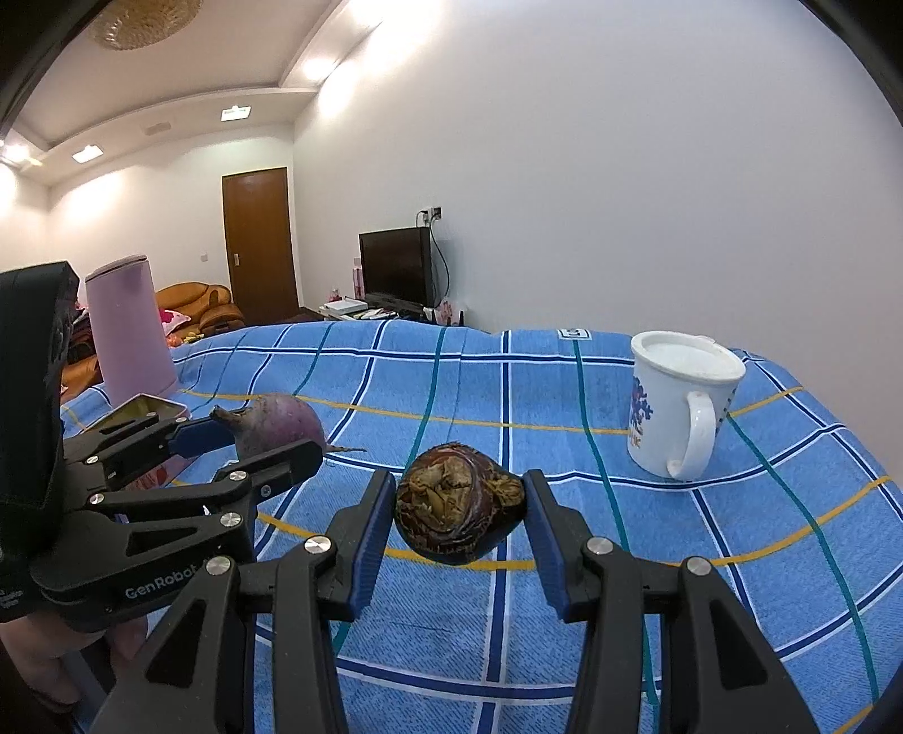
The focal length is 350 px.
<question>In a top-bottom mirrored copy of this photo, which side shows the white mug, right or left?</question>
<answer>Right</answer>
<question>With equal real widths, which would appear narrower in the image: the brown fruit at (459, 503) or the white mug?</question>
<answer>The white mug</answer>
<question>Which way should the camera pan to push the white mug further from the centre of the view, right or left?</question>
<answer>Left</answer>
